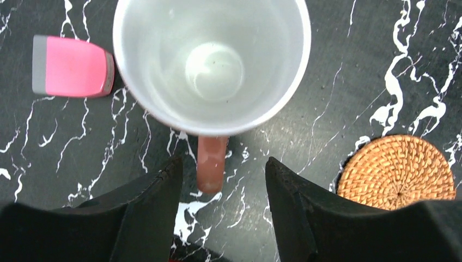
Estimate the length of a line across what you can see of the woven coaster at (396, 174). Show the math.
True size ≈ 10.0 cm
Opposite edges: (339, 182), (447, 163)
Apparent size = √((447 - 339)² + (182 - 163)²) = 110 px
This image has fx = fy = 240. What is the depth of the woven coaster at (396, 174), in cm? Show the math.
Distance = focal length × true size / apparent size = 240 × 10.0 / 110 = 21.8 cm
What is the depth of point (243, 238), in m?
0.21
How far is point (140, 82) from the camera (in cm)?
9.7
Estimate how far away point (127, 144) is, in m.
0.20
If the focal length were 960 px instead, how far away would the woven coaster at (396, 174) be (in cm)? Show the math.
Distance = focal length × true size / apparent size = 960 × 10.0 / 110 = 87.3 cm
